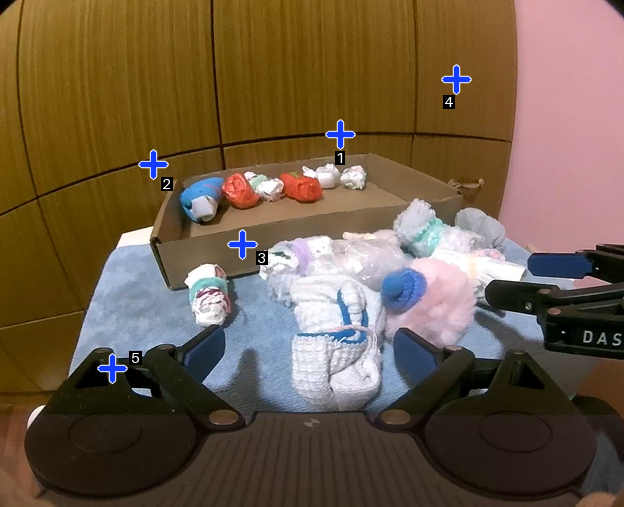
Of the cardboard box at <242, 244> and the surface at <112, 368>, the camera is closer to the surface at <112, 368>.
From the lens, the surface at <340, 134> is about 42.4 cm away.
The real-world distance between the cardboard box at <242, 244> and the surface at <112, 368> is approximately 16.4 cm.
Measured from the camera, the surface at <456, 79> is 39.7 cm away.
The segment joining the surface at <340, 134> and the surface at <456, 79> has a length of 26.2 cm.
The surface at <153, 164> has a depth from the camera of 36.8 cm.
